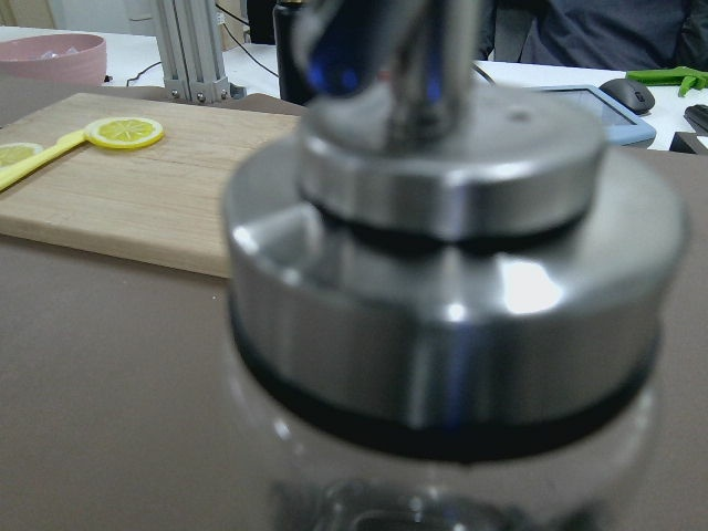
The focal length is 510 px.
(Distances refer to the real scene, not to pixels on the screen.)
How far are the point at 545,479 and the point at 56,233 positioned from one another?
0.325 metres

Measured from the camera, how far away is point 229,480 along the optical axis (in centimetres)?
20.6

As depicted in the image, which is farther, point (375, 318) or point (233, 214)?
point (233, 214)

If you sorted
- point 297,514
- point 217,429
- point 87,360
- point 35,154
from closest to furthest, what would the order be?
point 297,514, point 217,429, point 87,360, point 35,154

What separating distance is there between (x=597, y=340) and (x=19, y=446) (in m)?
0.287

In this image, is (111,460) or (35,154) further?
(35,154)

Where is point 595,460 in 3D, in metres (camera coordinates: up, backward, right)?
(-0.084, -0.218, 0.103)

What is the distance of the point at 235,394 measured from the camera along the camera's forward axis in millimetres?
244

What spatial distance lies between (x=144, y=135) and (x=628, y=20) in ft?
3.914

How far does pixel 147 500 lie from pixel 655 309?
0.286 meters

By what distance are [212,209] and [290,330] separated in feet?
0.445

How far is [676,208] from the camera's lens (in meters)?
0.380

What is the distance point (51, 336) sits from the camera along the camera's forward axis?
0.899 feet

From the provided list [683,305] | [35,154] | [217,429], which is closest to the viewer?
[217,429]

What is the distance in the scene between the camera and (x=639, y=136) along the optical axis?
68.0cm

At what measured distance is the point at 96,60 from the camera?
2.947 ft

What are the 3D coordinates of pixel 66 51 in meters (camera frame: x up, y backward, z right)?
(0.416, -0.997, -0.564)

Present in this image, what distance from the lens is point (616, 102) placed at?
77.9 cm

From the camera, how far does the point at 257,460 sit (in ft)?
0.704

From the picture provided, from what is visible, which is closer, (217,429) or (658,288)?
(217,429)

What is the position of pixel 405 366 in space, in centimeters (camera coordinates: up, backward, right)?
(-4.8, -24.1, 2.4)

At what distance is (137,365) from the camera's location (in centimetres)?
25.7

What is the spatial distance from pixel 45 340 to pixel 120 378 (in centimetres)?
5.6
